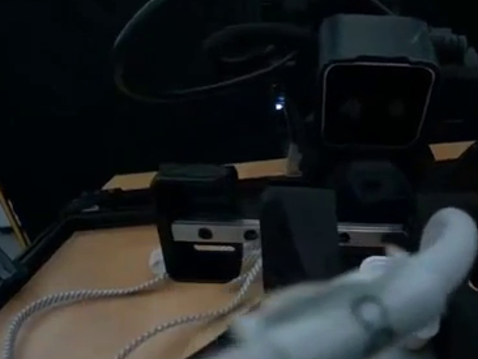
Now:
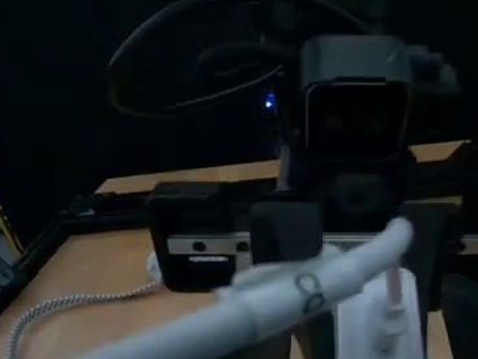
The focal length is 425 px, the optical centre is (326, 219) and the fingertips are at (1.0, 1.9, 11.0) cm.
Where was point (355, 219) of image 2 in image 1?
[372, 209]
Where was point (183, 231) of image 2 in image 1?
[188, 217]
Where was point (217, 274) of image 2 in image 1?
[222, 264]
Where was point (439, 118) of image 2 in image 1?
[460, 105]
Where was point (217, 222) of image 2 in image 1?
[224, 208]
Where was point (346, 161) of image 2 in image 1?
[363, 147]
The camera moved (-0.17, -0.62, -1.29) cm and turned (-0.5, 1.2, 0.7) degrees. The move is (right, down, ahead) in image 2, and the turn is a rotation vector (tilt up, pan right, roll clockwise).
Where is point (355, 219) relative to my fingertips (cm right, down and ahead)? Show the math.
In image 1: (372, 209)
Lens distortion: small
Corrected for the turn = (372, 209) rotated by (0.5, -1.2, -0.7) degrees = (363, 205)
Shift in y = 205 - 219 = -14 px
Pixels from centre = 205 - 219 = -14 px
Depth = (focal length * move down - pixels from centre * move ahead) / shift = (425 * (-0.62) - (-14) * (-1.29)) / (-14) = (-263.5 - 18.06) / (-14) = -281.56 / (-14) = 20.1 cm
Right of the camera = (x - centre x) * depth / focal length = (355 - 326) * 20.1 / 425 = 1.4 cm
Down from the camera = (y - centre y) * depth / focal length = (219 - 219) * 20.1 / 425 = 0.0 cm
From the fingertips = (right, down, depth) - fingertips = (1.4, 0.0, 20.1) - (1.0, 1.9, 11.0) = (0.4, -1.9, 9.1) cm
Would the fingertips close on that exact spot? no
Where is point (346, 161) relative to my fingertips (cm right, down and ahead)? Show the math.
In image 1: (363, 147)
Lens distortion: small
Corrected for the turn = (363, 147) rotated by (0.5, -1.2, -0.7) degrees = (353, 143)
Shift in y = 143 - 161 = -18 px
Pixels from centre = 143 - 219 = -76 px
Depth = (focal length * move down - pixels from centre * move ahead) / shift = (425 * (-0.62) - (-76) * (-1.29)) / (-18) = (-263.5 - 98.04) / (-18) = -361.54 / (-18) = 20.1 cm
Right of the camera = (x - centre x) * depth / focal length = (346 - 326) * 20.1 / 425 = 0.9 cm
Down from the camera = (y - centre y) * depth / focal length = (161 - 219) * 20.1 / 425 = -2.7 cm
From the fingertips = (right, down, depth) - fingertips = (0.9, -2.7, 20.1) - (1.0, 1.9, 11.0) = (-0.1, -4.6, 9.1) cm
Would the fingertips close on that exact spot? no
